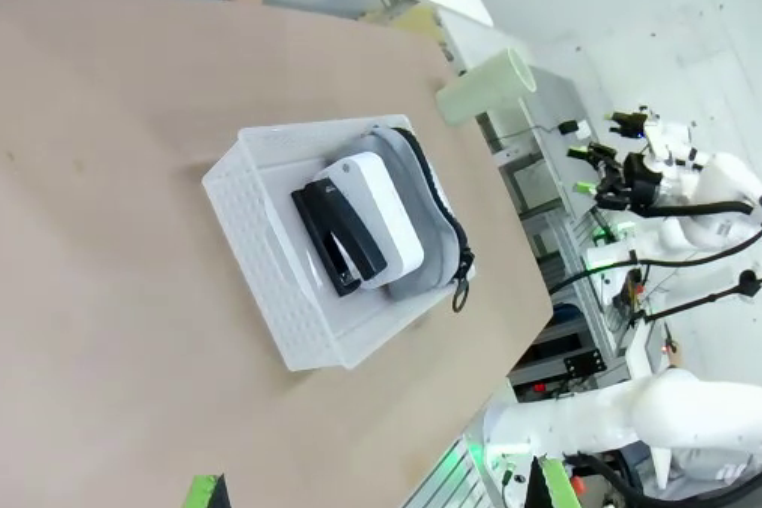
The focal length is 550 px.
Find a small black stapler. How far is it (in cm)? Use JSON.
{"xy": [331, 223], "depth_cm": 53.5}
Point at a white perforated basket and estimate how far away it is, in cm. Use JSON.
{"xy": [317, 328], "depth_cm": 43.7}
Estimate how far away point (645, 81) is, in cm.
222.0
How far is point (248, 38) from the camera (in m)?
0.57
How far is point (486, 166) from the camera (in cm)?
95.1
